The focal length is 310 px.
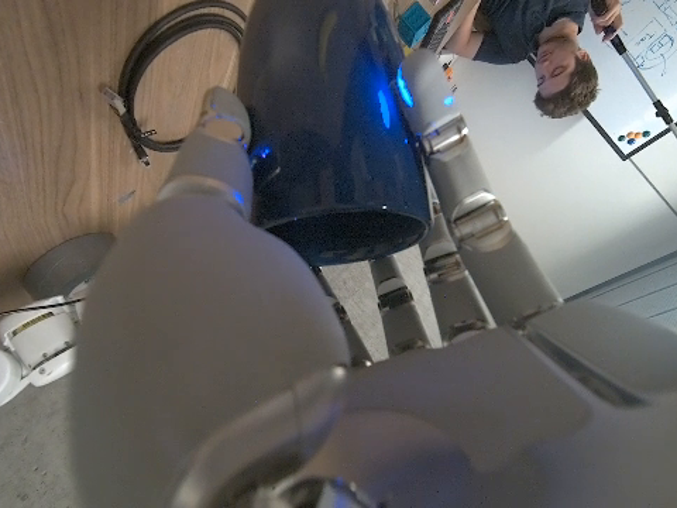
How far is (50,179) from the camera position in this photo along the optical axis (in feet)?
1.153

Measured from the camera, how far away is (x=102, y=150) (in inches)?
14.75

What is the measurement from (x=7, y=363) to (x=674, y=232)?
9.251ft

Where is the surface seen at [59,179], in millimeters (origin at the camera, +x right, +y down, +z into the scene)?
(-329, -80, 361)

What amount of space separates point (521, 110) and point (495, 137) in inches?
7.62

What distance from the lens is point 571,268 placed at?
2.278 m

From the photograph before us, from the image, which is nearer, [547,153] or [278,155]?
[278,155]

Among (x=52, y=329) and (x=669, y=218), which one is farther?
(x=669, y=218)

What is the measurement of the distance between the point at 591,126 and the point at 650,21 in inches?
19.18

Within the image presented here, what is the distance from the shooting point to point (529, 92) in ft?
6.501

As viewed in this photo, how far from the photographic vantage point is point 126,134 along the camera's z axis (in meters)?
0.383

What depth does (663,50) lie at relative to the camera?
1.517 metres

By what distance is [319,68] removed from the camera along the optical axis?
4.34 inches

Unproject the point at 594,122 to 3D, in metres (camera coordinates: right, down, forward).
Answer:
(1.359, -0.641, 1.749)

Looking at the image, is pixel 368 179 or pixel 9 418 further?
pixel 9 418

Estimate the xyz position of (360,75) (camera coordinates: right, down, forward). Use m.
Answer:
(0.007, -0.057, 0.112)

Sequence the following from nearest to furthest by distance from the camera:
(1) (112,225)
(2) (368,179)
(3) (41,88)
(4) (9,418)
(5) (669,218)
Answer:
1. (2) (368,179)
2. (3) (41,88)
3. (1) (112,225)
4. (4) (9,418)
5. (5) (669,218)

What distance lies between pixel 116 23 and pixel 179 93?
0.375ft

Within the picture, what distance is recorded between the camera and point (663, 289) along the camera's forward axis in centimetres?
179.9

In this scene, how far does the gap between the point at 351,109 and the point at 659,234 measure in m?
2.664

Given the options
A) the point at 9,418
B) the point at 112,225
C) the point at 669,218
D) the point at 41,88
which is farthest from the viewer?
the point at 669,218

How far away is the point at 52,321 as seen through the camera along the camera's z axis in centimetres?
31.9

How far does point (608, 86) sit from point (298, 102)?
7.165 ft
